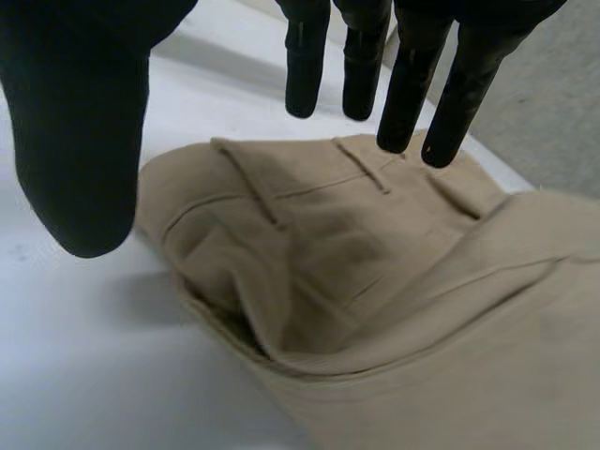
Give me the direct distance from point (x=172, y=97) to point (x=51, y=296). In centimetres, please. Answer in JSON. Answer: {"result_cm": 28.6}
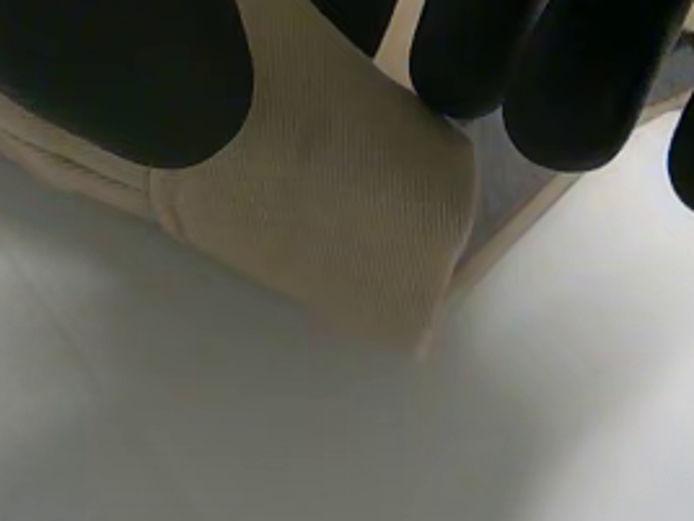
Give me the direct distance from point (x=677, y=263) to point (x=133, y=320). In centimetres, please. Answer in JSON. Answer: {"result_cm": 18.3}
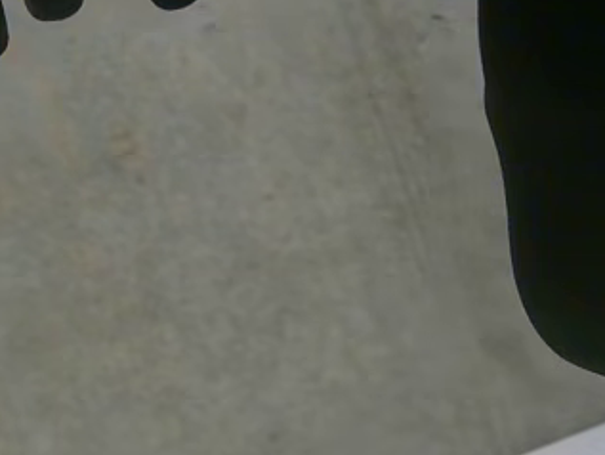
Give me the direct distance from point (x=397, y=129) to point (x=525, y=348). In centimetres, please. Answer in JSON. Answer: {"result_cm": 24.7}
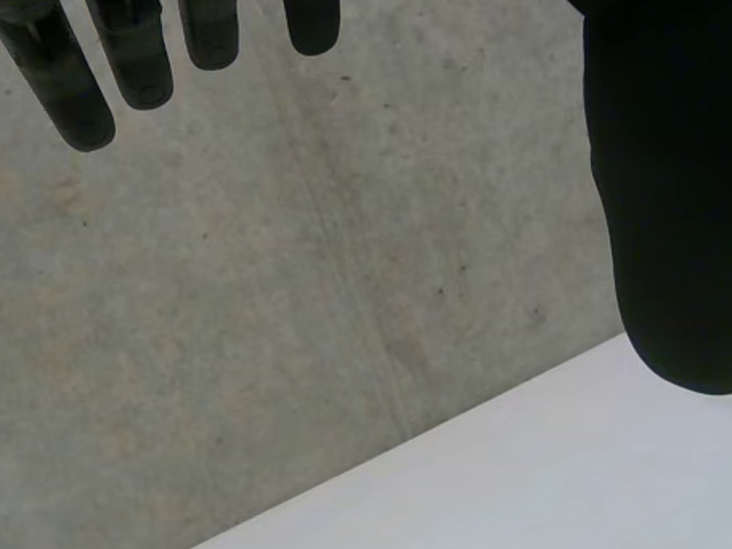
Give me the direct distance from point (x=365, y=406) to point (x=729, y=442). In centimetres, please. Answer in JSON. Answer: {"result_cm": 37.0}
